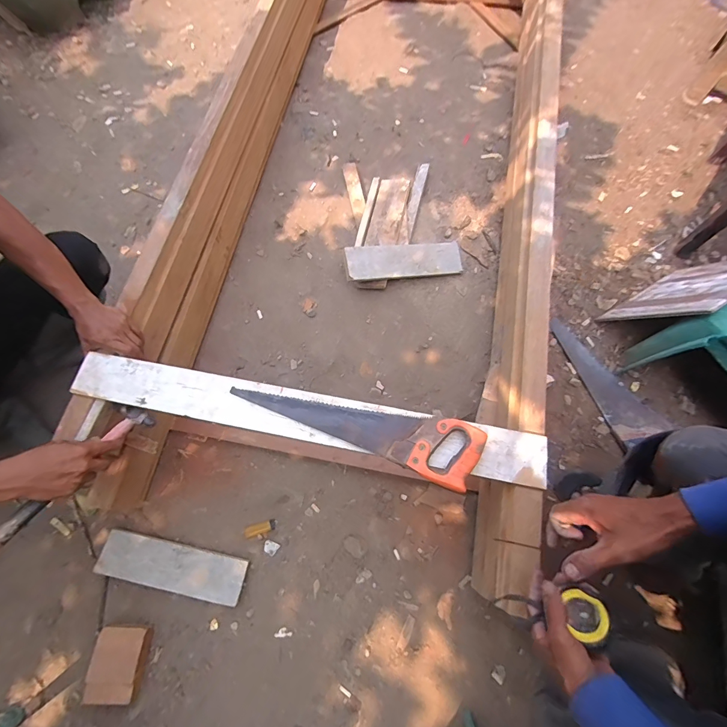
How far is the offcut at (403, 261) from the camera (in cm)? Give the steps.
Opposite edges: (345, 264), (460, 259)
Actual span ≈ 33.8 cm
Span in pixels = sqrt((460 - 345)^2 + (264 - 259)^2) = 115 px
Focal length ≈ 380 px
Depth = focal length * actual span / span in pixels = 380 * 33.8 / 115 = 111.7 cm
